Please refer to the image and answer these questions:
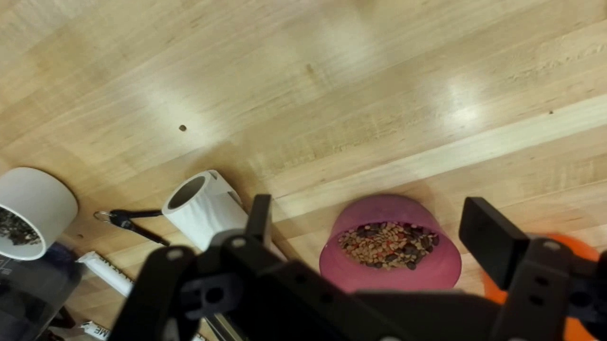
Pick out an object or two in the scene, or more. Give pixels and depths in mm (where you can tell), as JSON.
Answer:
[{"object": "orange bowl", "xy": [576, 247]}, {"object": "white roll", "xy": [208, 204], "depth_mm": 283}, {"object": "purple bowl", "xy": [389, 279], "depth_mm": 342}, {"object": "worktop", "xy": [332, 109], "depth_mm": 269}]

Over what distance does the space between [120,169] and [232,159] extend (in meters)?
0.114

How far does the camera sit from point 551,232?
312 mm

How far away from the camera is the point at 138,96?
0.282 meters

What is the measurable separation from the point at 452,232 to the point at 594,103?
0.150 m

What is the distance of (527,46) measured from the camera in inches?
8.91

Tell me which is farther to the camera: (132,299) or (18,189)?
(18,189)

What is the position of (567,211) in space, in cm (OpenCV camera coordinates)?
(22.5, 3.5, 29.7)

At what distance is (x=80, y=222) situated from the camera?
385 millimetres

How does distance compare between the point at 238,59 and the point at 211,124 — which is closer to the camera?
the point at 238,59

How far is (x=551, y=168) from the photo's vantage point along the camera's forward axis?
27.5 cm

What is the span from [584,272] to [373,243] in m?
0.228

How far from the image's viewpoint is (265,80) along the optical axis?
0.262 metres

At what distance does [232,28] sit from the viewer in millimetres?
242

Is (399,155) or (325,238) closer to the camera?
(399,155)

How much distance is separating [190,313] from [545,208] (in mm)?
308

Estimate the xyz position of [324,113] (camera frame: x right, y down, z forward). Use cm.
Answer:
(1.6, -4.4, 27.2)

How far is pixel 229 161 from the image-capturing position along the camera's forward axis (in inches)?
12.20
